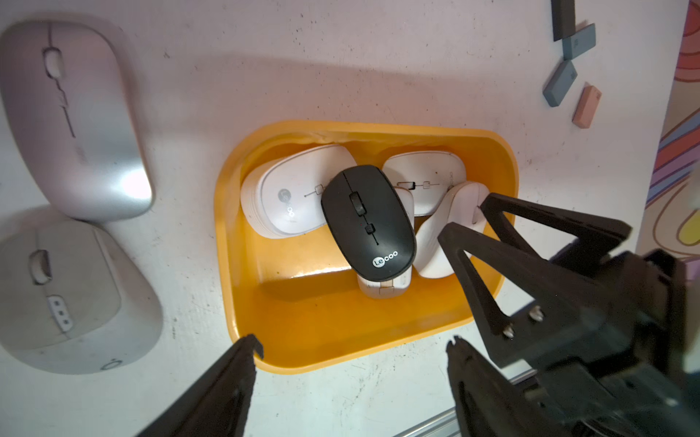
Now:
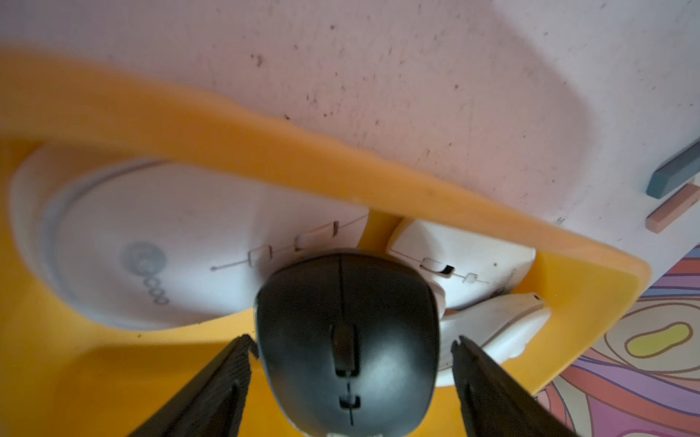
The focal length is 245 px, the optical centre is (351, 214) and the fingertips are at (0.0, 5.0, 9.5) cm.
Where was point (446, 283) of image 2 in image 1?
[413, 192]
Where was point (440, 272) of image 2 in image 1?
[410, 188]
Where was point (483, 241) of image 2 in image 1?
[421, 158]
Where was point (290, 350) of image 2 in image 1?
[337, 216]
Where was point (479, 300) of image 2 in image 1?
[441, 200]
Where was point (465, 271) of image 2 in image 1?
[421, 181]
